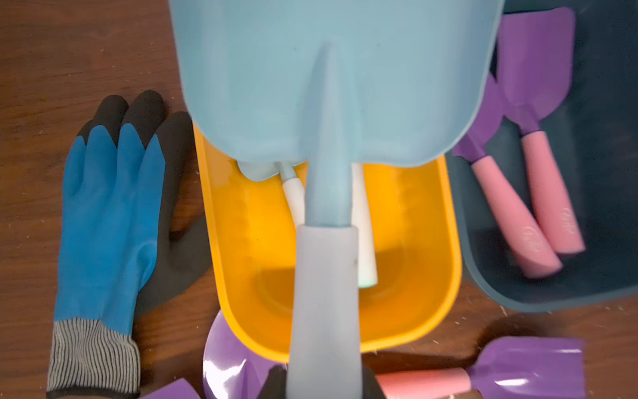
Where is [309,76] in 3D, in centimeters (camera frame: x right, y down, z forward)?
(-0.3, -3.8, 9.1)

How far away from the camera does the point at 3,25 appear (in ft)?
0.846

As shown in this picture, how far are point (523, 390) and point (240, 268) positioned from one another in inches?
10.51

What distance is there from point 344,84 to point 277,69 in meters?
0.023

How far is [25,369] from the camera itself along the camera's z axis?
226mm

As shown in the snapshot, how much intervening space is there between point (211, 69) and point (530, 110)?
280 millimetres

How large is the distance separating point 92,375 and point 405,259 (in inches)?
10.94

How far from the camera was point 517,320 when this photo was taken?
0.803 ft

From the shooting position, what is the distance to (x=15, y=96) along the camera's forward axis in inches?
9.87

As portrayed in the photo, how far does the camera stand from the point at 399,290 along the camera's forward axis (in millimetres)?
222

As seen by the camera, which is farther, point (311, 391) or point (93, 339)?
point (93, 339)

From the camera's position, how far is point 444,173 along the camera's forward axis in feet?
0.611

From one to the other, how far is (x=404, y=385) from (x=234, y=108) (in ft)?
0.757

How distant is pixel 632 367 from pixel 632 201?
0.501ft

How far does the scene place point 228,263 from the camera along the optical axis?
190 mm

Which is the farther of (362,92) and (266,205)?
(266,205)

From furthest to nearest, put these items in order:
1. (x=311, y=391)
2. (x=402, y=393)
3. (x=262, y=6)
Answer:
1. (x=402, y=393)
2. (x=262, y=6)
3. (x=311, y=391)

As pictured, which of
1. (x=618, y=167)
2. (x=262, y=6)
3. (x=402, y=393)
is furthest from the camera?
(x=618, y=167)

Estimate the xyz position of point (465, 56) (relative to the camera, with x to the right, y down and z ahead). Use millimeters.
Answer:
(49, -45, 94)

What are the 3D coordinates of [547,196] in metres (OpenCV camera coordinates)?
(0.196, -0.002, 0.234)

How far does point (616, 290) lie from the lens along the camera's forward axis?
18.2 centimetres

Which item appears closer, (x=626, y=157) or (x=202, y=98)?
(x=202, y=98)

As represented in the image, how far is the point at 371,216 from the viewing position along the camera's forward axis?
0.802ft
